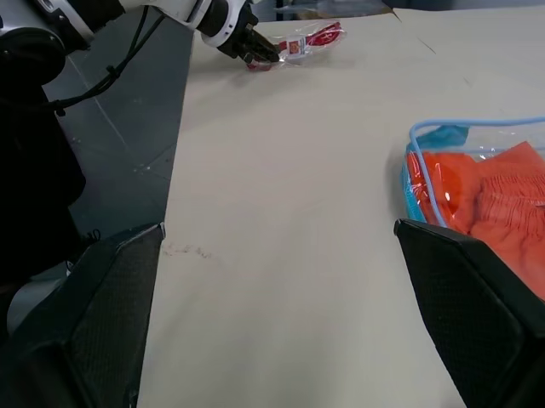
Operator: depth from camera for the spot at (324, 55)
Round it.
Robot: 0.51 m
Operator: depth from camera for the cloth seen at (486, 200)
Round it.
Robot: 0.26 m
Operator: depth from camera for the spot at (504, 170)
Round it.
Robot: 0.28 m
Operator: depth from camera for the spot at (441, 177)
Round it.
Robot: 0.27 m
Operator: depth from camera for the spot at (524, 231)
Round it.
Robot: 0.24 m
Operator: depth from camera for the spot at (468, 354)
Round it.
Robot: 0.07 m
